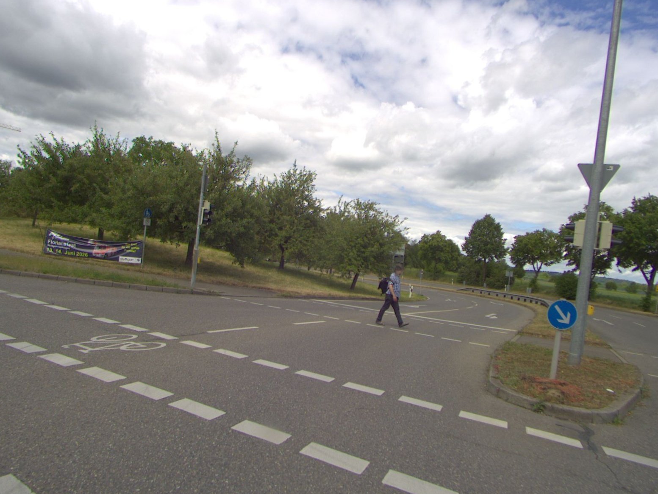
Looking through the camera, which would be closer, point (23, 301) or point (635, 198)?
point (23, 301)

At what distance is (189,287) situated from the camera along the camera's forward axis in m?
15.1

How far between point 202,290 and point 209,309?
454cm

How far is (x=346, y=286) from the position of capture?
31333 millimetres

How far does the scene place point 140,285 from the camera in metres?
13.3

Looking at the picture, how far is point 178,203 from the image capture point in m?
17.7

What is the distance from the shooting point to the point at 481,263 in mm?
74346

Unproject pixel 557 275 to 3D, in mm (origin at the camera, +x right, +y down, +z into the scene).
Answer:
(29143, 3569, 55057)

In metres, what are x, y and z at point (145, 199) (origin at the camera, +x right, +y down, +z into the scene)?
(-7.89, -1.96, 17.68)

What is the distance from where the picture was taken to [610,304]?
47.2 m

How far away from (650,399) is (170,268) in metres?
18.6

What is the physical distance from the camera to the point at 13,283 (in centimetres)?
1040

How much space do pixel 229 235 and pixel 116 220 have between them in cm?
519

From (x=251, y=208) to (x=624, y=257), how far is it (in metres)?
41.8

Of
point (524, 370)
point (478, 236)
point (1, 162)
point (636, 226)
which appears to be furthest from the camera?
point (478, 236)

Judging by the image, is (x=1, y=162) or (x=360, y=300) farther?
(x=1, y=162)

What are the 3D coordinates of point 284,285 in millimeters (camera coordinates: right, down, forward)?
(-2429, 1971, 22329)

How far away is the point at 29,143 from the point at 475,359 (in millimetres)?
24315

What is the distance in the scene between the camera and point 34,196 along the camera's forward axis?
22.1 metres

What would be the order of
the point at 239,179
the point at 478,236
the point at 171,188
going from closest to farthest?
1. the point at 171,188
2. the point at 239,179
3. the point at 478,236

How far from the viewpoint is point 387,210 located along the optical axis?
30.7 metres

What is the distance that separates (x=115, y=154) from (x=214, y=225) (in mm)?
11521

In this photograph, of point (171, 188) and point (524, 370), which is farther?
point (171, 188)
